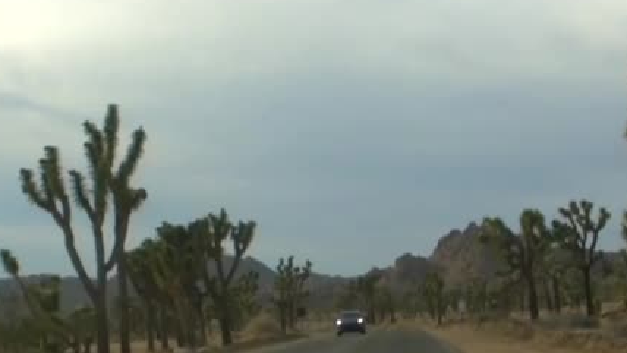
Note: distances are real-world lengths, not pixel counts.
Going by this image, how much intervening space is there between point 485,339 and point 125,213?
81.9 ft

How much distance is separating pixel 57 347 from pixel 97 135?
1795 centimetres

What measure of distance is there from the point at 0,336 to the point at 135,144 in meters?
18.1

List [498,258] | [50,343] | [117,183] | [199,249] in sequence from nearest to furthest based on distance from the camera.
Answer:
[117,183] → [50,343] → [199,249] → [498,258]

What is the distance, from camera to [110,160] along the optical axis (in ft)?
121

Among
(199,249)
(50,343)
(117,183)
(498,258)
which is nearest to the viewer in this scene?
(117,183)

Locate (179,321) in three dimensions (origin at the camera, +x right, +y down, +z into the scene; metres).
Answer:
(-7.21, 7.80, 66.93)

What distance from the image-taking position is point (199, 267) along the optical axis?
206ft

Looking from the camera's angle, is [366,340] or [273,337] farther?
[273,337]

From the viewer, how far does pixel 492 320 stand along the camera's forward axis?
75.1 m

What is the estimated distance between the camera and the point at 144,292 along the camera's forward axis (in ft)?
214

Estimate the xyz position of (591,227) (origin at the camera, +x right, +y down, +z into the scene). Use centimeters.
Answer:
(1438, 266, 6454)

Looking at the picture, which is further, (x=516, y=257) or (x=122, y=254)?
(x=516, y=257)

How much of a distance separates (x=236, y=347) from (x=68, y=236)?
19.3m

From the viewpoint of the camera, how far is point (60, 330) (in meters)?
52.5

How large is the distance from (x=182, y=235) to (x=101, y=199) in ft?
84.6

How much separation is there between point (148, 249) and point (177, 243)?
2404 mm

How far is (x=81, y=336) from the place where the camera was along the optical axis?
193 feet

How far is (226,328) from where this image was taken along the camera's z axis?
209ft

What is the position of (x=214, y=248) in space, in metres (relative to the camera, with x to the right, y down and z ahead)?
(-4.98, 3.62, 62.71)

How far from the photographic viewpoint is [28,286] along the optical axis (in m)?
56.8

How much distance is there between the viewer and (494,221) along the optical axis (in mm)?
72150

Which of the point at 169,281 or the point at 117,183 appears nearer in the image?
the point at 117,183
